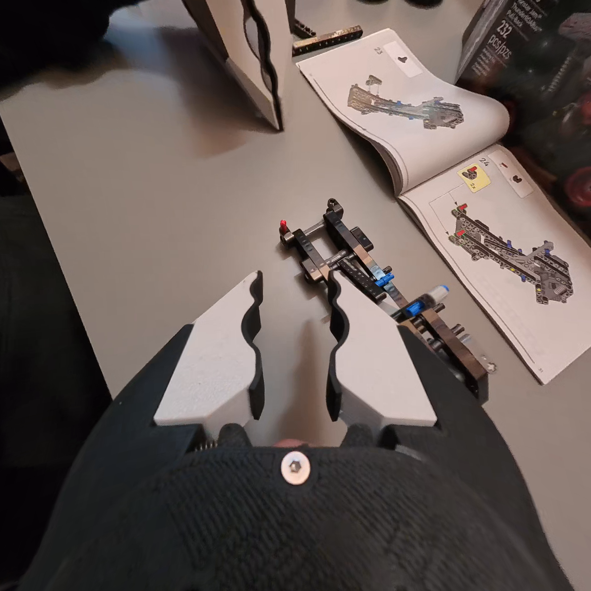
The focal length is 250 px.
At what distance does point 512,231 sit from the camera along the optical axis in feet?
0.754

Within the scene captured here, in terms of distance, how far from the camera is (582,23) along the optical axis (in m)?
0.176

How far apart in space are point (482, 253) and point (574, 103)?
0.130 m

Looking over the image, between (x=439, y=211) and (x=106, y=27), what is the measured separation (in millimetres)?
382

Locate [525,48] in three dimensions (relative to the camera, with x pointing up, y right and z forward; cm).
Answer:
(20.6, 19.2, 20.7)

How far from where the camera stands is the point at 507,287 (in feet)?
0.707

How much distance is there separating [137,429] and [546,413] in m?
0.276

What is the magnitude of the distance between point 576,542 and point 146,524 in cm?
28.9

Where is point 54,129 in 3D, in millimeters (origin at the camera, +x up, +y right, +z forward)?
(156, -228, 234)

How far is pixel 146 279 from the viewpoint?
204mm

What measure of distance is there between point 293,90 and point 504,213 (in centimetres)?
24.2

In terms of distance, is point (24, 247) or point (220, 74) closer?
point (24, 247)

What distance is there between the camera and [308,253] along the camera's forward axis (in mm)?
193

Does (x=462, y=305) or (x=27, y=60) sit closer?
(x=462, y=305)

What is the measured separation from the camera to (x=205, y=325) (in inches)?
3.61

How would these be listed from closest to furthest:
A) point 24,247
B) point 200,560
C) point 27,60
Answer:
point 200,560
point 24,247
point 27,60

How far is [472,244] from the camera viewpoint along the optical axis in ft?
0.734

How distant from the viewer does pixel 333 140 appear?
24.7 cm

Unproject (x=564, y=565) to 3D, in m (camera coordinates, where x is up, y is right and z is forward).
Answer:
(-0.185, 0.184, 0.169)

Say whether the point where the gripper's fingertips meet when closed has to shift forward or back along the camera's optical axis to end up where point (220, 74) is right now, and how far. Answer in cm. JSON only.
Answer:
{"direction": "forward", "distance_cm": 10.7}

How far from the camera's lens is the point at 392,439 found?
0.200 feet

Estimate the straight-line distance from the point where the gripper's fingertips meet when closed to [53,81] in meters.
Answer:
0.327

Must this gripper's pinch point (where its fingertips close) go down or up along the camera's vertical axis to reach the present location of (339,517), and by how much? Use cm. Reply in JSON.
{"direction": "down", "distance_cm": 5.3}

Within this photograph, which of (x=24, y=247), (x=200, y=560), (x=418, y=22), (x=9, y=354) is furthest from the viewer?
(x=418, y=22)

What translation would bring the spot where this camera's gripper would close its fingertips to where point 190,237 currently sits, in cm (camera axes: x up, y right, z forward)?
(3.6, -9.1, 6.3)

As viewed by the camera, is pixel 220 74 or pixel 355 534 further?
pixel 220 74

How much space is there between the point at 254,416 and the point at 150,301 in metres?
0.163
